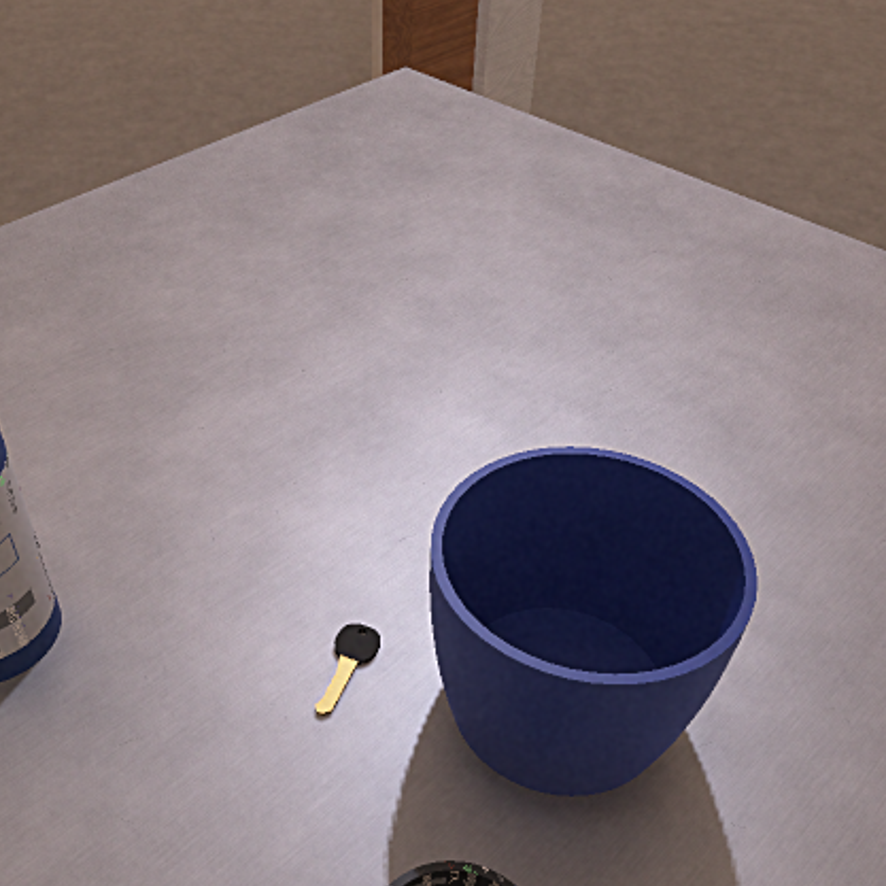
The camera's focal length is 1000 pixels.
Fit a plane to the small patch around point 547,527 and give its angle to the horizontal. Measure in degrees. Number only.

84

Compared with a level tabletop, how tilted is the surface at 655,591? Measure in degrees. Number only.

81

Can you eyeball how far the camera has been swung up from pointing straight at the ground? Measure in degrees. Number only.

49

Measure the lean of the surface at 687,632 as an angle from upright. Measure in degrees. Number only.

9

